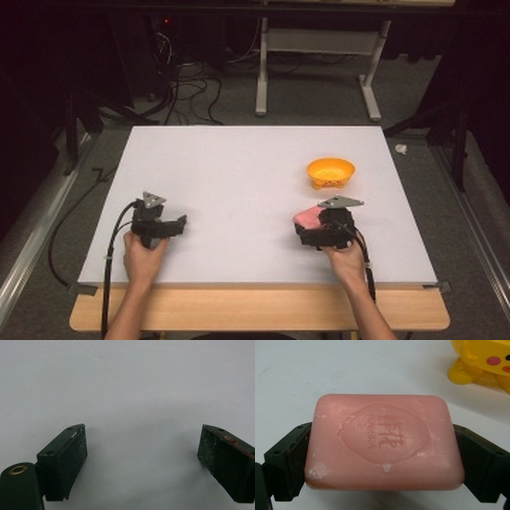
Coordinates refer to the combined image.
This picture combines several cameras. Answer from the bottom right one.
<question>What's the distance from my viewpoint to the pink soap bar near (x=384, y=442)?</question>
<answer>Roughly 74mm from the viewpoint.</answer>
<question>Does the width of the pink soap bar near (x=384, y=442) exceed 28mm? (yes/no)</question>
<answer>yes</answer>
